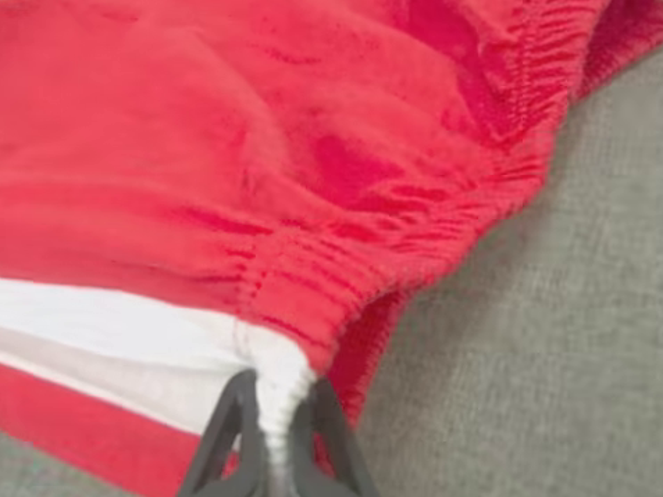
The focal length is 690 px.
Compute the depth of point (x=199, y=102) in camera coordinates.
approx. 190 millimeters

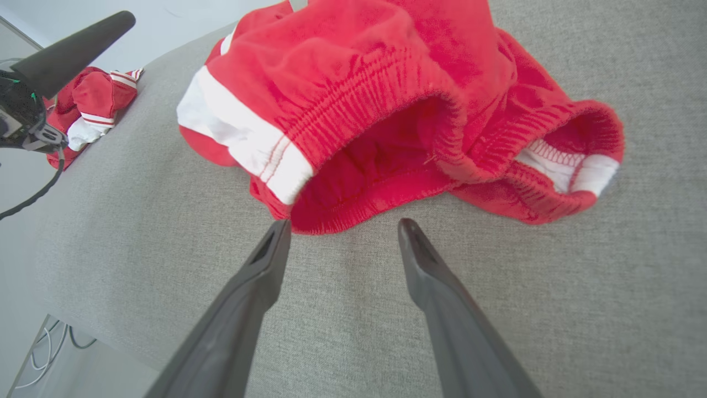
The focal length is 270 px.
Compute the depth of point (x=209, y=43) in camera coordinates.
approx. 378 millimeters

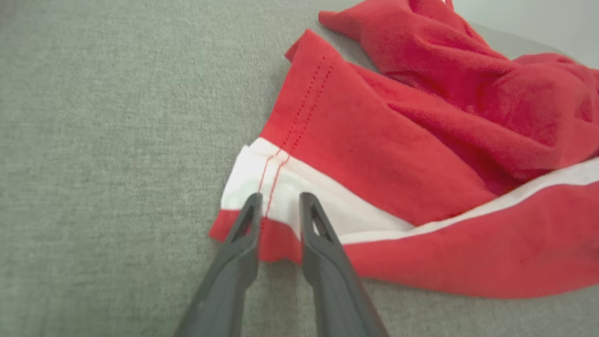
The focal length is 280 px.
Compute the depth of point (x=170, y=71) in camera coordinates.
approx. 134 millimeters

